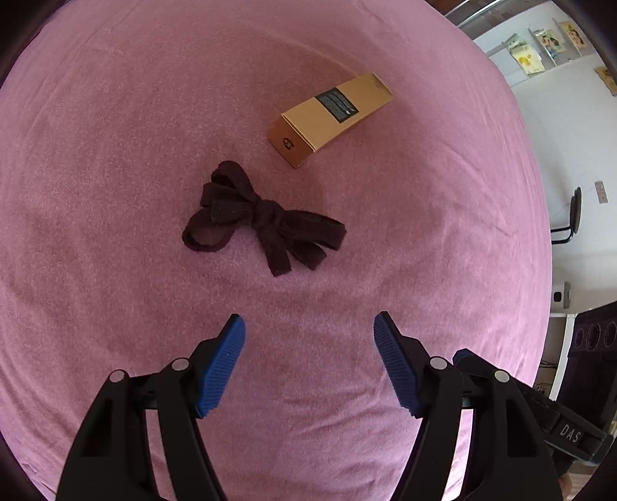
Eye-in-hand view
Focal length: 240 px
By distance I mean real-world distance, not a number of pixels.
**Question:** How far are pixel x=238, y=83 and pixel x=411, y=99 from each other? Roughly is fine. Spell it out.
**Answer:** Nine inches.

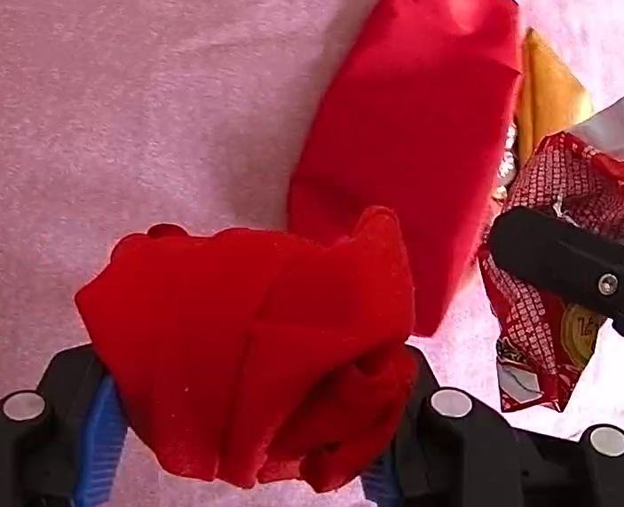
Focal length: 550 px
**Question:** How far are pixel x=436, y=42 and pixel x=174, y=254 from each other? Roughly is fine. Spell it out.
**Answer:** Nine inches.

